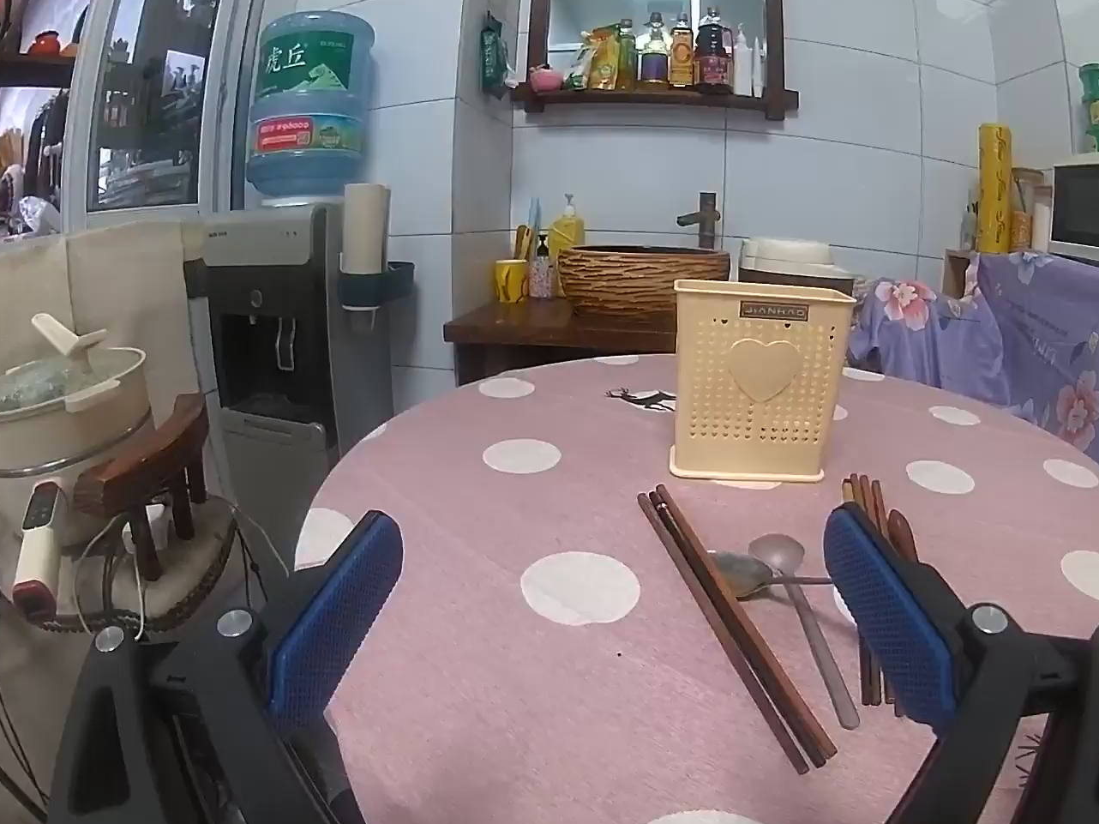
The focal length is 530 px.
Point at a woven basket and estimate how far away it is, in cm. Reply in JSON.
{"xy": [603, 279], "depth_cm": 103.8}
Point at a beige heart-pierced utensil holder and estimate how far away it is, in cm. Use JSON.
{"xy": [761, 352], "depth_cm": 39.0}
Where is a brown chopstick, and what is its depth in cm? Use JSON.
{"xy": [651, 514], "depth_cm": 36.6}
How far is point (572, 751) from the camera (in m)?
0.174
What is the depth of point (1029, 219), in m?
1.015
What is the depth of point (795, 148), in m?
1.306
